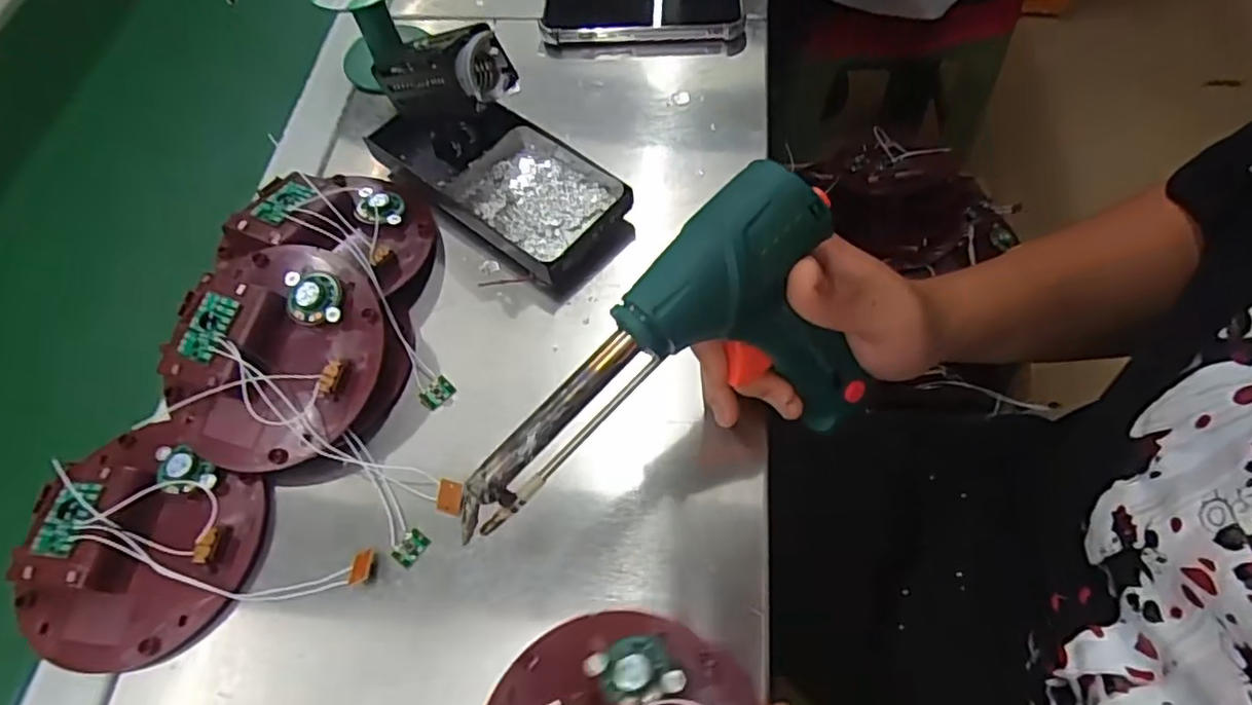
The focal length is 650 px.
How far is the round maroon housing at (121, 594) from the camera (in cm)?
32.1
